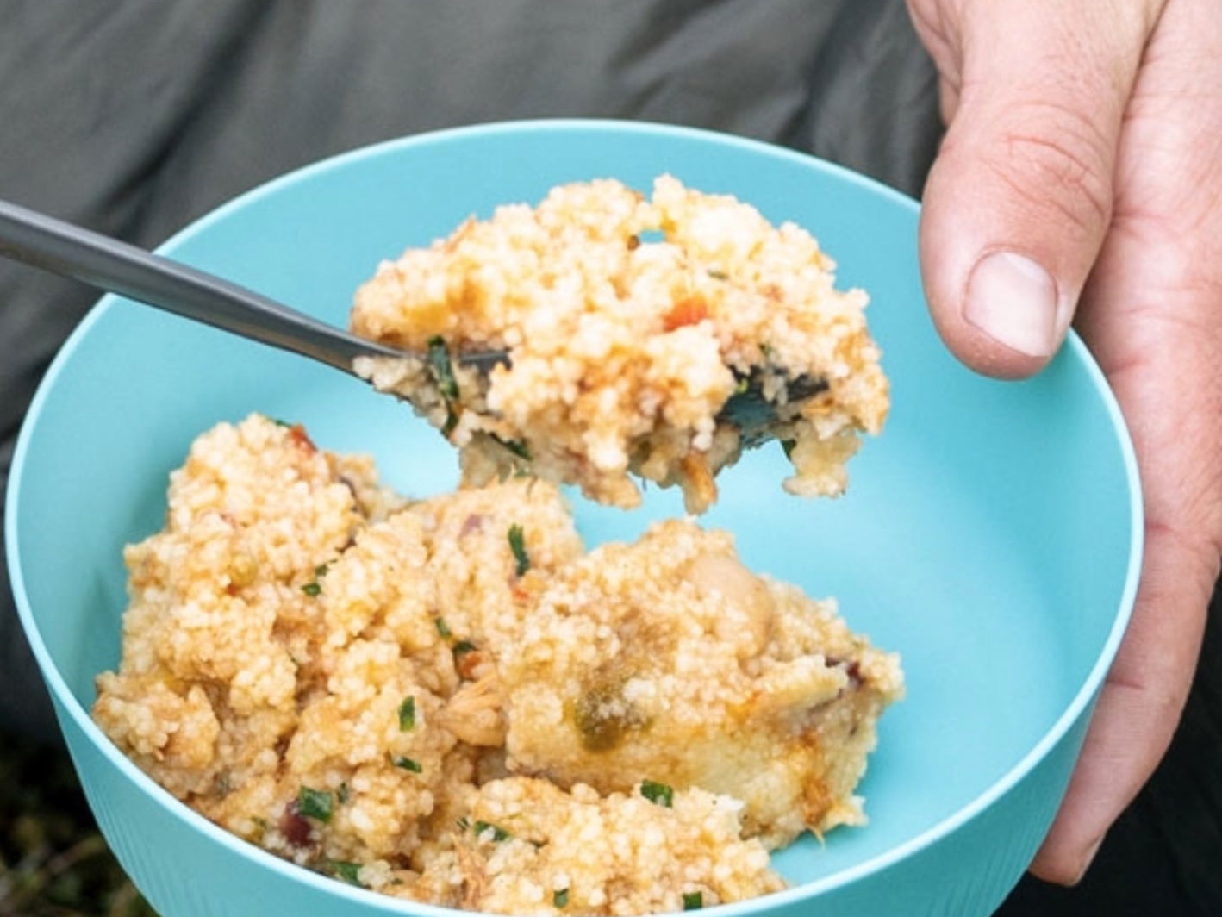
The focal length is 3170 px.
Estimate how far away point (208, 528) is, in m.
0.427
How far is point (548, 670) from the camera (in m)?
0.414
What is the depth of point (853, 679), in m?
0.427
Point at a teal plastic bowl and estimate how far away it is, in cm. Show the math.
Location: (896, 556)
Endpoints: (7, 518), (1086, 715)
Size in pixels = √((1086 − 7)² + (715 − 518)²) = 1097 px
Actual size ≈ 15.0 cm
Distance = focal length × actual size / size in pixels = 3170 × 15.0 / 1097 = 43.3 cm
